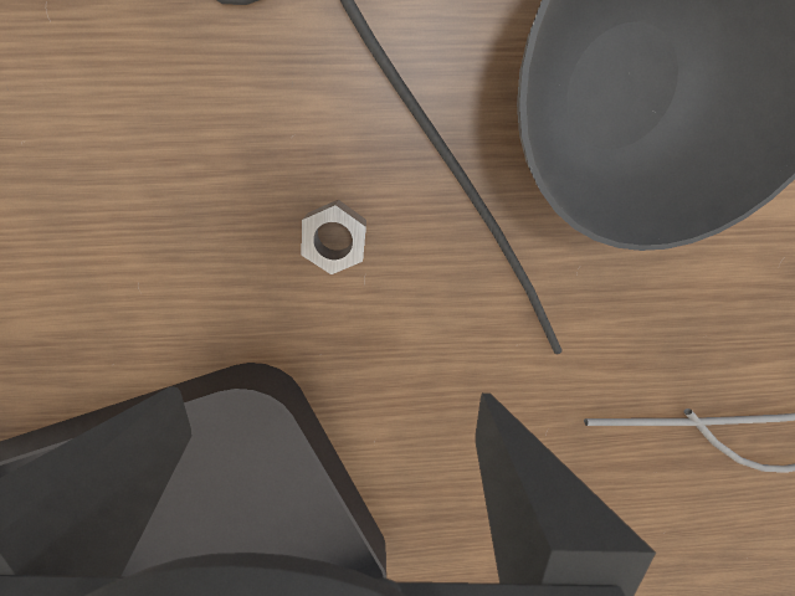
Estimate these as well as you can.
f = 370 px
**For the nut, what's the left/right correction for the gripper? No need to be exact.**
left: 3 cm

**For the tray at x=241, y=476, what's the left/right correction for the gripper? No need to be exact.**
left: 12 cm

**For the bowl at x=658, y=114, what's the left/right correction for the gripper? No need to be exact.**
right: 18 cm

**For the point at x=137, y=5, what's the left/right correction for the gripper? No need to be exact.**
left: 12 cm

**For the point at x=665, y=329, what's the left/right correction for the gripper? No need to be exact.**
right: 23 cm

